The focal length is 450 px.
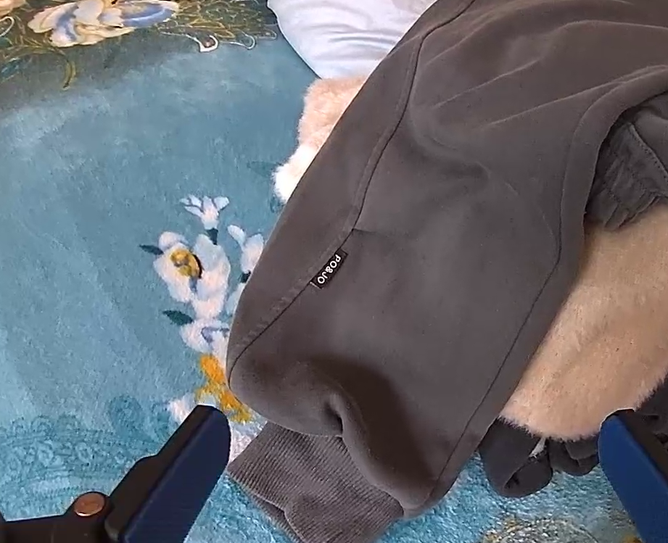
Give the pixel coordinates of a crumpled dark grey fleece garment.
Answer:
(476,175)

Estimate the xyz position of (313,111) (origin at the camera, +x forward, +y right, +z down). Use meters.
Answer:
(0.321, -0.018, -0.120)

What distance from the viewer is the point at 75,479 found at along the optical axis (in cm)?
18.2

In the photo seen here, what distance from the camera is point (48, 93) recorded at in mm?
316

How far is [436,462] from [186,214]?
0.216 meters

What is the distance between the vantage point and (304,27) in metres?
0.402

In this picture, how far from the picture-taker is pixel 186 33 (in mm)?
405

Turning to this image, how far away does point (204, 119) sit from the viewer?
34.2 cm

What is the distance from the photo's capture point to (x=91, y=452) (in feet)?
0.634

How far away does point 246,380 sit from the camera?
0.209m

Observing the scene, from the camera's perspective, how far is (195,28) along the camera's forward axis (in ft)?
1.359

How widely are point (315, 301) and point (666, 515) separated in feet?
0.549

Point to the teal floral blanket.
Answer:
(5, 240)

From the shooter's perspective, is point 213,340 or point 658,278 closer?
point 658,278

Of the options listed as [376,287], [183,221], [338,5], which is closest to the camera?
[376,287]

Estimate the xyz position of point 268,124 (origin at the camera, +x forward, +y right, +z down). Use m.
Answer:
(0.357, -0.057, -0.121)

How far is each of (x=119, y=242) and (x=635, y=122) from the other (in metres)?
0.284

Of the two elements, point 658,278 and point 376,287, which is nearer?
point 658,278

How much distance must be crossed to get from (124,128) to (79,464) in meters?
0.246
